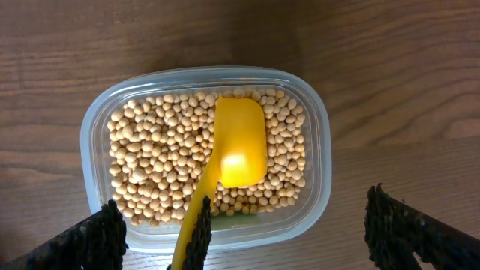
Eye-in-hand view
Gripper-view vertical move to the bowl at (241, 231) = down
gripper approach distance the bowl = 5.4 cm
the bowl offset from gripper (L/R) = 0.2 cm right
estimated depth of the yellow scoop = 15.3 cm
